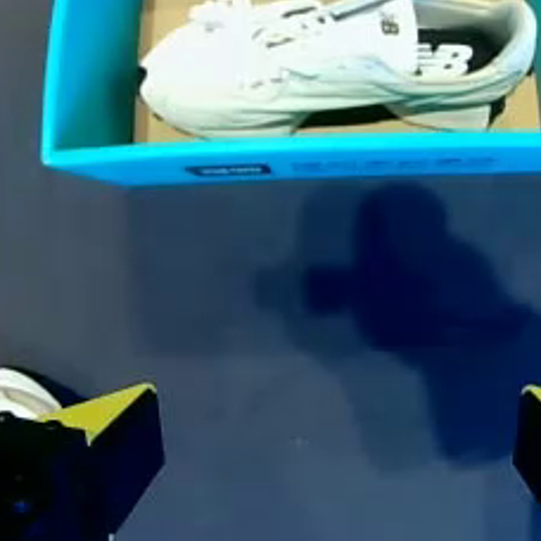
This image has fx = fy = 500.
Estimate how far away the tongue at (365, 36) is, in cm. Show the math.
Actual size ≈ 5.1 cm
Edge pixels: (335, 36), (416, 36)
Size in pixels = 416 - 335 = 81 px
Depth = focal length × actual size / size in pixels = 500 × 5.1 / 81 = 31.5 cm
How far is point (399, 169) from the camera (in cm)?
37.4
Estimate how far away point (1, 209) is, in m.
0.40
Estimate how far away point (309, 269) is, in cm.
40.3
